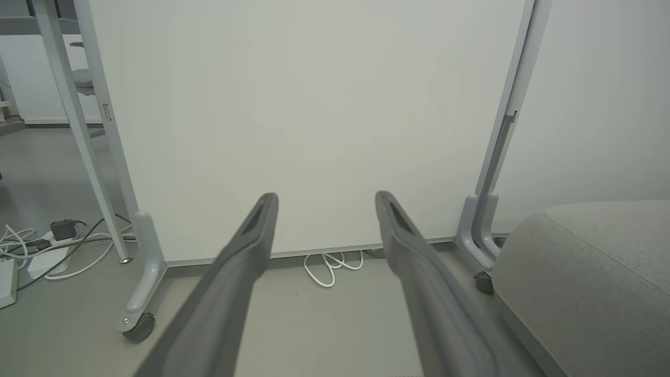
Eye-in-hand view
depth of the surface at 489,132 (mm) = 743
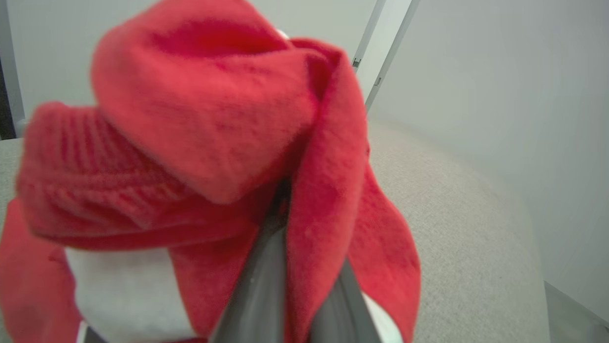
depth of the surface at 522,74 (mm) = 602
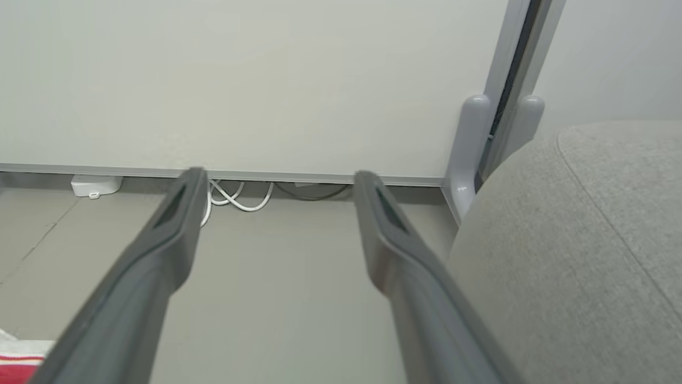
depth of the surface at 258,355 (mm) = 504
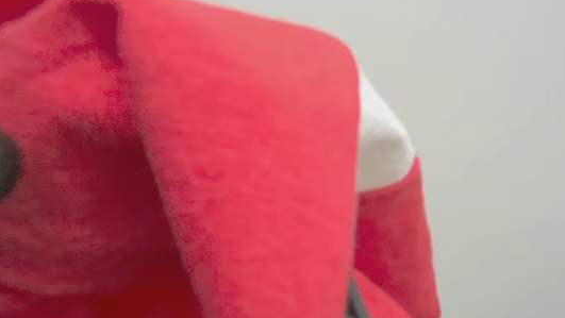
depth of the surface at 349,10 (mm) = 536
